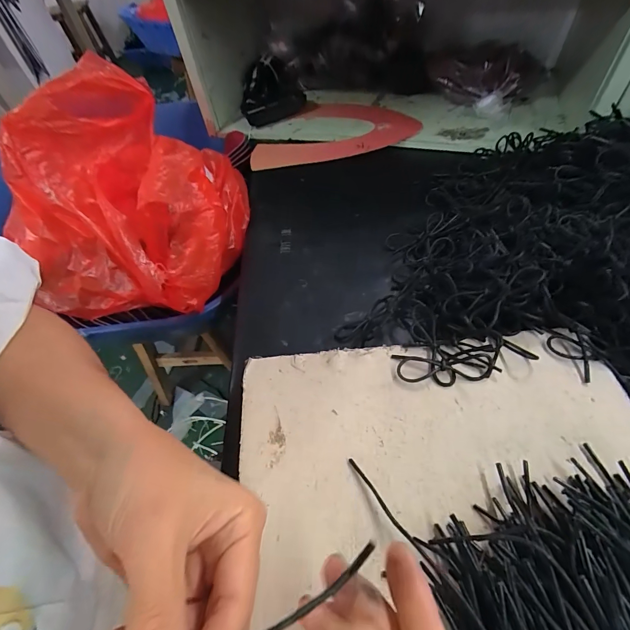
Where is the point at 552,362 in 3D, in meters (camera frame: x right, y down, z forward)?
(0.197, 0.039, 0.289)

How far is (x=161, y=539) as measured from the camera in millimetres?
137

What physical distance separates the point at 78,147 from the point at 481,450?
0.546 m

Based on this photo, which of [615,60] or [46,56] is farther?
[46,56]

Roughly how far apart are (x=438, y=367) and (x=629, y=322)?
0.166 m

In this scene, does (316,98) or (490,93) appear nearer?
(490,93)

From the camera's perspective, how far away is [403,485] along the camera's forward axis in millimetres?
239

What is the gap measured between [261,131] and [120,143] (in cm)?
24.0

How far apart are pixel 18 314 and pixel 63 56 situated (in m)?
2.652

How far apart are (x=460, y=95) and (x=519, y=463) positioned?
60.7 cm

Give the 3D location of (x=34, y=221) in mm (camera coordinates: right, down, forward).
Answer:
(-331, -110, 412)

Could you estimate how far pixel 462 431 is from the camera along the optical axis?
0.847 feet

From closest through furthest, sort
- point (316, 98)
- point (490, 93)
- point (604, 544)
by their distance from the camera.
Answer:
1. point (604, 544)
2. point (490, 93)
3. point (316, 98)

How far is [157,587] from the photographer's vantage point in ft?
0.419

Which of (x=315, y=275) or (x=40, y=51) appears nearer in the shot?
(x=315, y=275)

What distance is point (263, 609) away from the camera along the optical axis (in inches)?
7.98

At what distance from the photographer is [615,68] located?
420 millimetres

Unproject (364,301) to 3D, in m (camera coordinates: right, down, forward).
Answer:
(0.052, -0.015, 0.372)

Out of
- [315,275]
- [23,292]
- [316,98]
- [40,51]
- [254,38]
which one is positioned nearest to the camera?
[23,292]

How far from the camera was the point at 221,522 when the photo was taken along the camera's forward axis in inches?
6.26

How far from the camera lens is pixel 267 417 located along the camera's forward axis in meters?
0.274

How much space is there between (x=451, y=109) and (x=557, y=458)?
59.2 cm

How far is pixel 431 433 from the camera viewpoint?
259 millimetres
